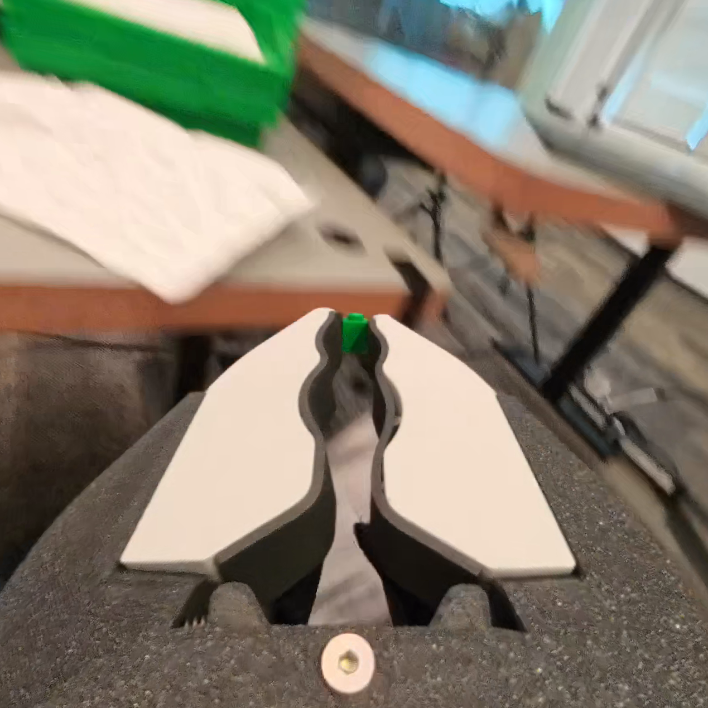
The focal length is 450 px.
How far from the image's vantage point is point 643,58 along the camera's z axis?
11.150 ft

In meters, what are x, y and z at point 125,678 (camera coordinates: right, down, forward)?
(-0.024, 0.035, 0.048)

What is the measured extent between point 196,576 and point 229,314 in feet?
0.649

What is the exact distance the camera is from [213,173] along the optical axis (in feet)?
0.894

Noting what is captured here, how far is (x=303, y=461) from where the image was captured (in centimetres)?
7.9

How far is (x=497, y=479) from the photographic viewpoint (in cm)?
7.6

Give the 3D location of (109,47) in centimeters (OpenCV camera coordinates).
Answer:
(-18.2, -22.7, 33.3)

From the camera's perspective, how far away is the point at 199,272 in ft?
0.731

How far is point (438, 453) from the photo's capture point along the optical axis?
0.081 meters

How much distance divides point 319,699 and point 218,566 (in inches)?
0.91

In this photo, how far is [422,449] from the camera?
3.22 inches

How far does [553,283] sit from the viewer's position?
2372 mm

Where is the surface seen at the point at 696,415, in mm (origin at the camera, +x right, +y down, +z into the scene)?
(1330, 245, 1756)

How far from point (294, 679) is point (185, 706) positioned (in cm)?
1.1

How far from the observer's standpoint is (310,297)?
268 millimetres
